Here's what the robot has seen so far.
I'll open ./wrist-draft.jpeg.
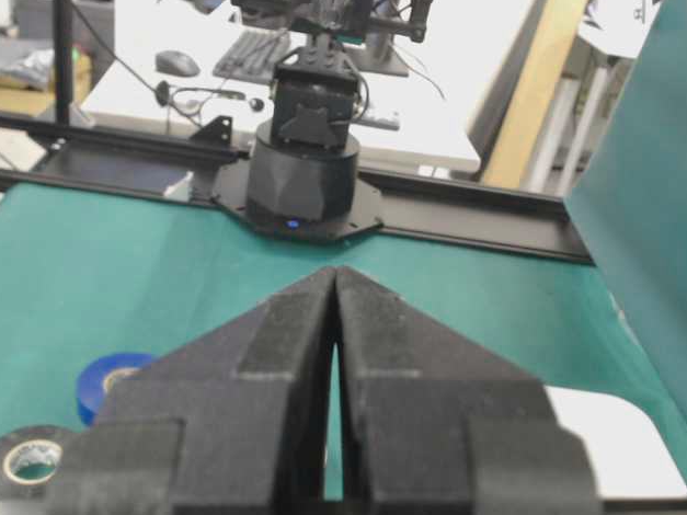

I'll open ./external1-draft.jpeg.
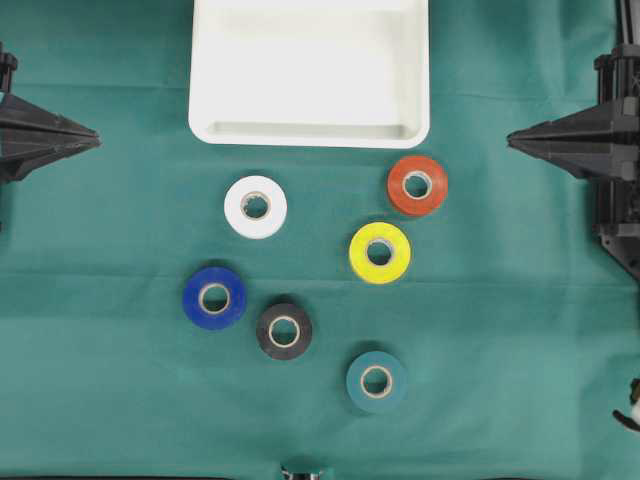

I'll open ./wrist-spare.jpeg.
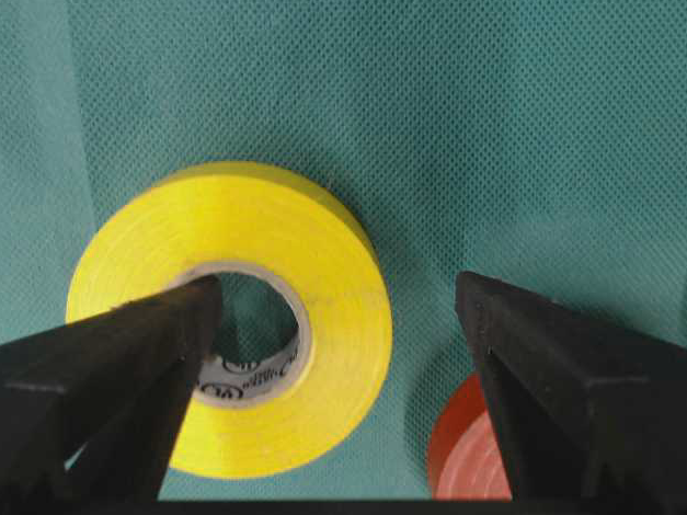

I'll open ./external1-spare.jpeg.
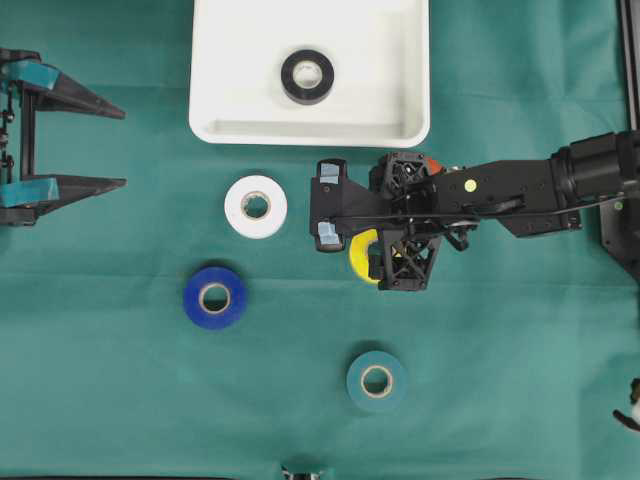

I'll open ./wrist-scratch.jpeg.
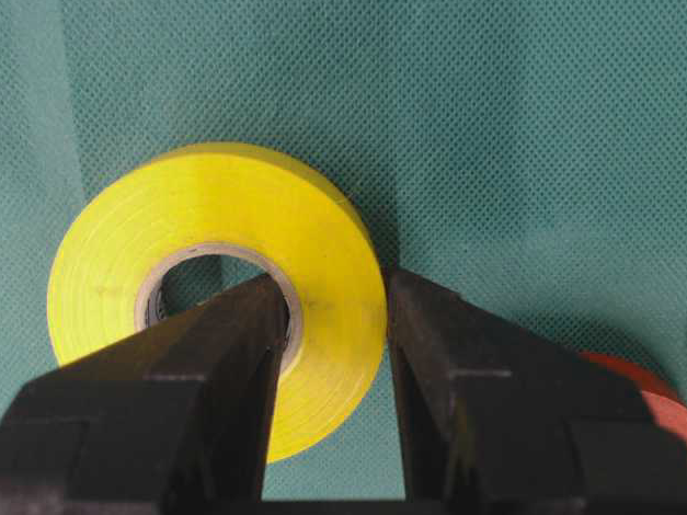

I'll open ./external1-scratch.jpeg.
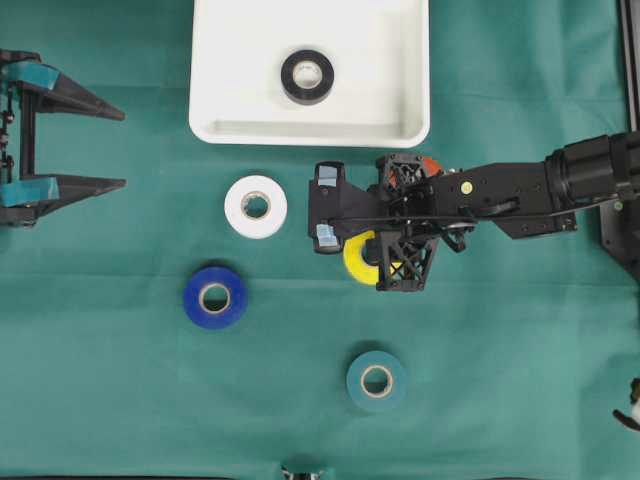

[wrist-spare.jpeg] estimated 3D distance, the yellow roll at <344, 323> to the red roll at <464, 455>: 4.7 centimeters
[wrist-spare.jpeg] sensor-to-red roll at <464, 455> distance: 17.8 centimeters
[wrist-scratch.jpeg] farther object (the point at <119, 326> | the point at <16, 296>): the point at <16, 296>
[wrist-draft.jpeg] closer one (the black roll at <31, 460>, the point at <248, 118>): the black roll at <31, 460>
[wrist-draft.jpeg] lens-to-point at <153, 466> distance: 7.8 centimeters
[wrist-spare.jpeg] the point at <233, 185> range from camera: 15.6 centimeters
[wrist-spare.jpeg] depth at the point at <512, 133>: 16.8 centimeters
